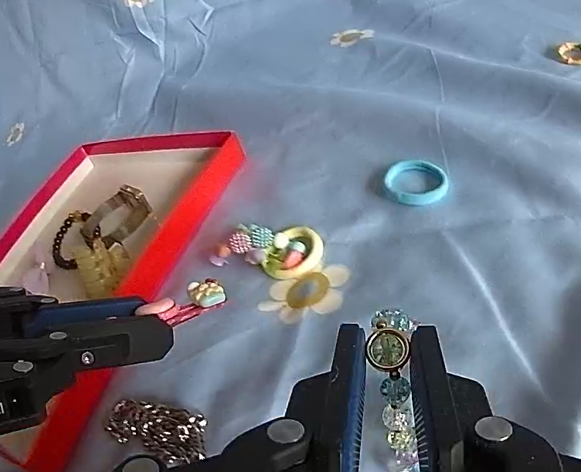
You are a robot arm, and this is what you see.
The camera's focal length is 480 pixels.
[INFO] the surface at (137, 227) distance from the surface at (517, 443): 338 millimeters
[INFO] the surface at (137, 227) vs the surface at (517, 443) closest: the surface at (517, 443)
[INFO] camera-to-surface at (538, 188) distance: 233 millimeters
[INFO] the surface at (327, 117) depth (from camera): 352 millimeters
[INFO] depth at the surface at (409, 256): 243 millimeters
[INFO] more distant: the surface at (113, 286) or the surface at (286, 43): the surface at (286, 43)
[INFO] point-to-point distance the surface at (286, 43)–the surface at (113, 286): 326 millimeters
